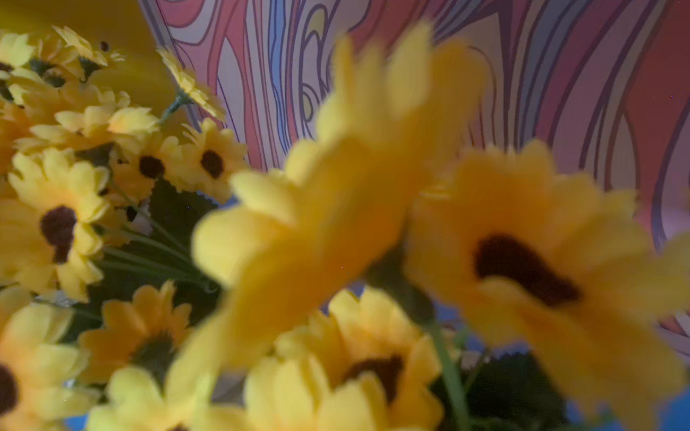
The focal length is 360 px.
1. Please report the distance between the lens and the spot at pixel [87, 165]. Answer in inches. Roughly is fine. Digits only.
4
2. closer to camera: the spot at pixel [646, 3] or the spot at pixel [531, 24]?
spot at pixel [646, 3]
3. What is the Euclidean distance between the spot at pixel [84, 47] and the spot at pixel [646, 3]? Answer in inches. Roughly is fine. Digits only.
15
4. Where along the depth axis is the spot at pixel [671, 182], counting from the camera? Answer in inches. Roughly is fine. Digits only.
12
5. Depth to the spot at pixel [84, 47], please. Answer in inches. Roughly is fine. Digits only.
8
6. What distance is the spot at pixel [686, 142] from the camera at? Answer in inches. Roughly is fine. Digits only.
11
